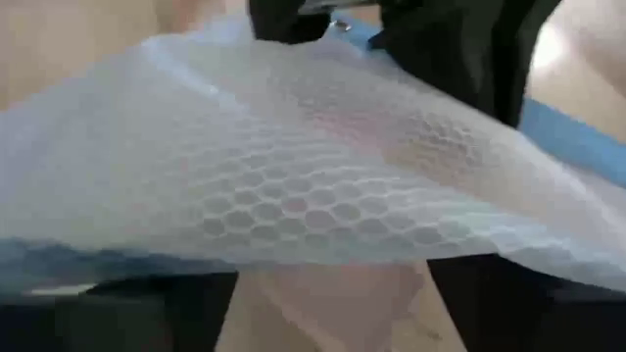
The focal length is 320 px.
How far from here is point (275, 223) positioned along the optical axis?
0.217ft

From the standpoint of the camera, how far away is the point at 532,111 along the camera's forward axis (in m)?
0.169

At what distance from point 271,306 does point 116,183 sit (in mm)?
85

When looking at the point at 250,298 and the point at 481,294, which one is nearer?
the point at 481,294

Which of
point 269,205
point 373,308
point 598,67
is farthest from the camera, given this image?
point 598,67

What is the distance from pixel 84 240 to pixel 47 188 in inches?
0.90

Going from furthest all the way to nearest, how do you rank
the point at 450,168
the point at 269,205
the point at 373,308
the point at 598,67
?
the point at 598,67 > the point at 373,308 > the point at 450,168 > the point at 269,205

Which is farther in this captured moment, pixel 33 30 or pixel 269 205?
pixel 33 30

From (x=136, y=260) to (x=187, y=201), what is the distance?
0.016 metres

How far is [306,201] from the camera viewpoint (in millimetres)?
67

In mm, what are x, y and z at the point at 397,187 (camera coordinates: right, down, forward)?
(19, 3, 72)

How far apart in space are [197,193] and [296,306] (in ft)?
0.272

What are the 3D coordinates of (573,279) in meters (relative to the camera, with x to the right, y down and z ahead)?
(0.053, 0.021, 0.063)

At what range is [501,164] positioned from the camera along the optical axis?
9.3 centimetres

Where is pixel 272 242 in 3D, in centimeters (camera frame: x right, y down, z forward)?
(-0.8, 1.4, 6.6)

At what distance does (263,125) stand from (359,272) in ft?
0.278

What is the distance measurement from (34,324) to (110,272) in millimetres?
37

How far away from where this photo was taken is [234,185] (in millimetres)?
70

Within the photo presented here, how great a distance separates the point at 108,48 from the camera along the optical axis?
0.665 feet

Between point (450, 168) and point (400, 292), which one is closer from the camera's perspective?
point (450, 168)

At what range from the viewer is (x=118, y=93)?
0.094 meters

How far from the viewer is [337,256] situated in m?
0.066

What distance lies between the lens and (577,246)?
7.0 centimetres
